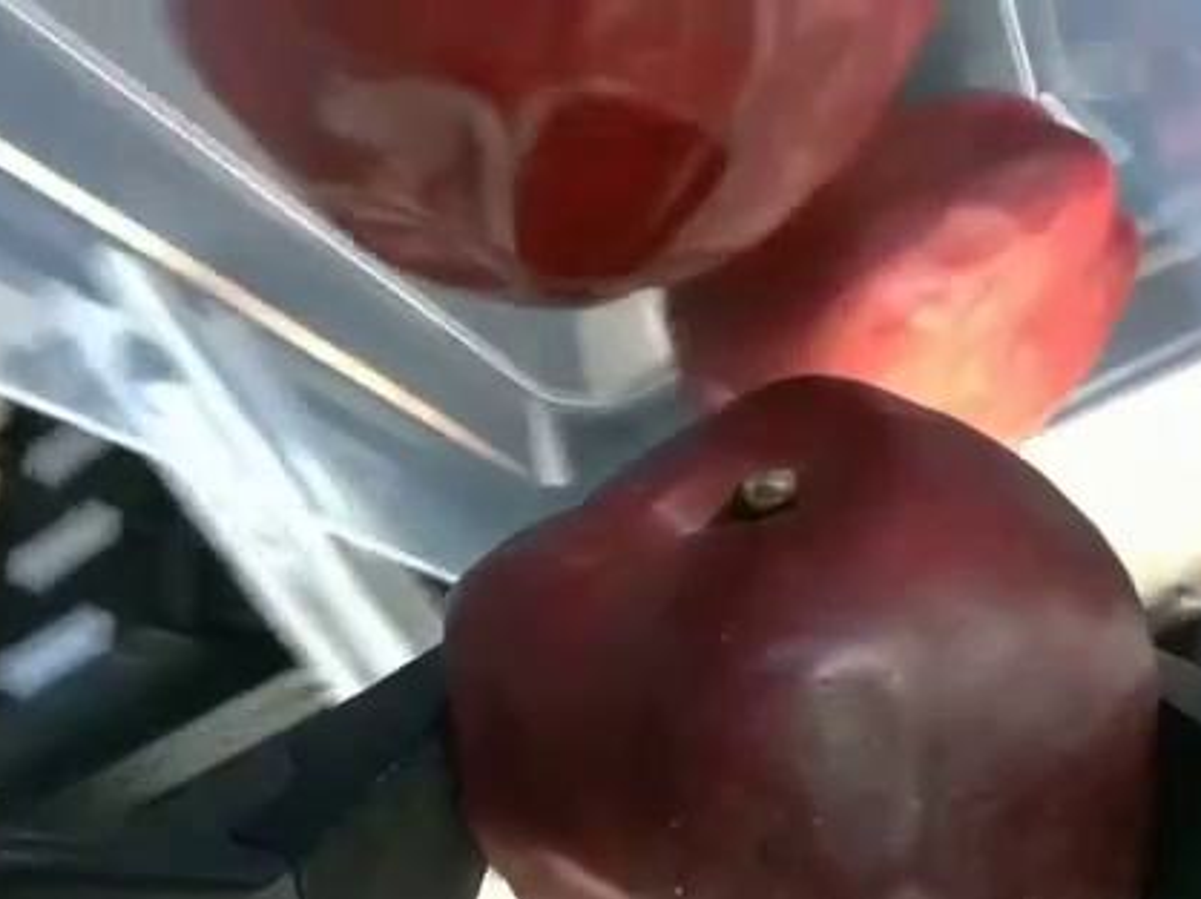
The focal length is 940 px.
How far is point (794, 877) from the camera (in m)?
0.07
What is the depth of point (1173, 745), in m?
0.08
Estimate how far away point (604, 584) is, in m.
0.08
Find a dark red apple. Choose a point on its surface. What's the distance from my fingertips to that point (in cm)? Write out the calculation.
Where the fingertips would meet: pixel (808, 677), depth ≈ 10.9 cm
Dark red apple: pixel (805, 716), depth ≈ 6.8 cm
Forward = object depth - fingertip depth = 6.8 - 10.9 = -4.1 cm
Right of the fingertips ≈ -0.4 cm
Down from the fingertips ≈ -0.4 cm
Total distance = √(forward² + right² + down²) = √((-4.1)² + (-0.4)² + (-0.4)²) = 4.1 cm
